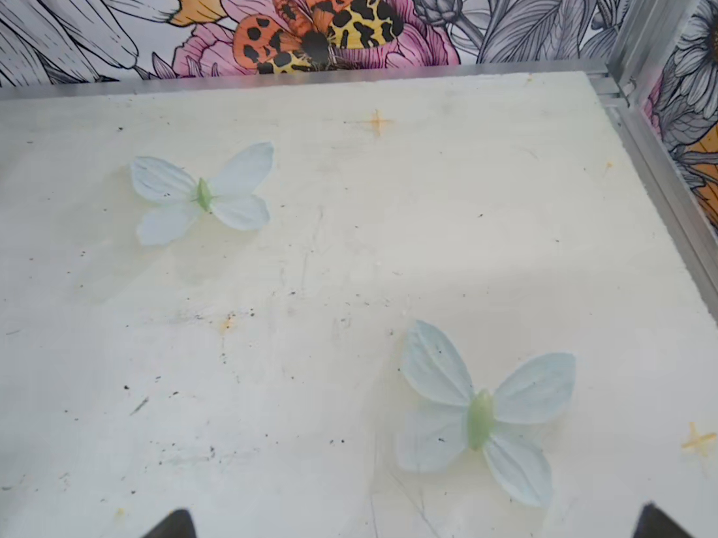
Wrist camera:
### Please tell me the depth of the point at x=460, y=470 as seen from the camera.
About 8.8 inches

### Please tell me the depth of the point at x=4, y=261 as seen from the camera.
About 12.4 inches

### Please tell me the depth of the point at x=265, y=527 as seen from the camera.
About 8.6 inches

### Please tell me the depth of the point at x=0, y=110 as seen from the camera.
About 15.6 inches

### Please tell me the depth of the point at x=524, y=493 as seen from the camera.
About 8.5 inches

### Please tell me the depth of the point at x=461, y=383 as seen from the camera.
About 9.8 inches

### Depth reading at the point at x=292, y=45?
About 16.5 inches

